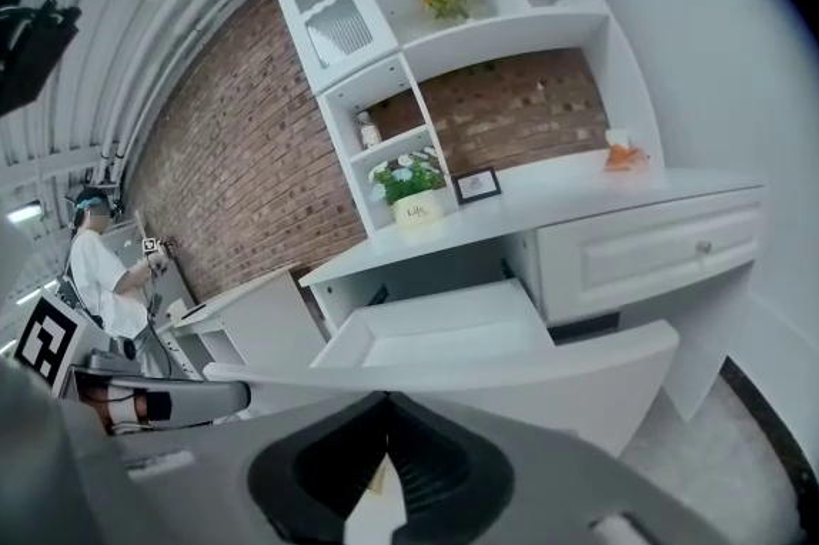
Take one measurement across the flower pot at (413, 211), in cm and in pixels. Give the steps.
Actual size ≈ 11.6 cm
Edge pixels: (394, 217), (439, 202)
Apparent size = √((439 − 394)² + (217 − 202)²) = 47 px
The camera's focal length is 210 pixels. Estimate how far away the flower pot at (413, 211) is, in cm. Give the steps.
Depth = focal length × actual size / apparent size = 210 × 11.6 / 47 = 51.8 cm
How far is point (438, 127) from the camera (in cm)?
75.7
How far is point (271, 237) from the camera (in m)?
1.187
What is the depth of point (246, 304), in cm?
81.8
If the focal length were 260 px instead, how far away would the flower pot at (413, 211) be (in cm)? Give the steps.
Depth = focal length × actual size / apparent size = 260 × 11.6 / 47 = 64.2 cm
